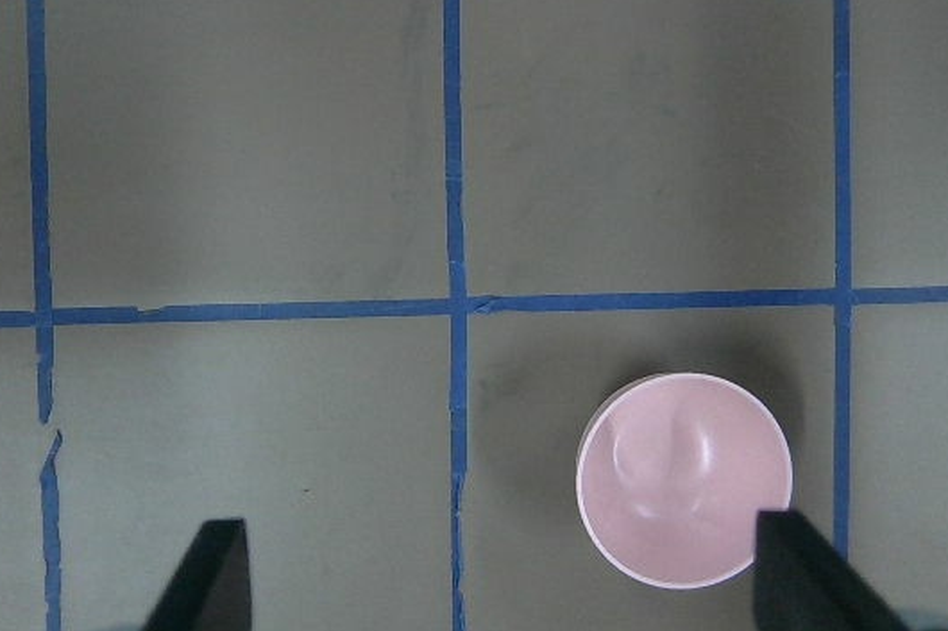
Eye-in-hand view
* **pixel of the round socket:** Can't see any round socket.
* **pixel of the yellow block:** Not in this picture.
* **the small pink bowl seen at (x=682, y=479) left/right of gripper:** Right.
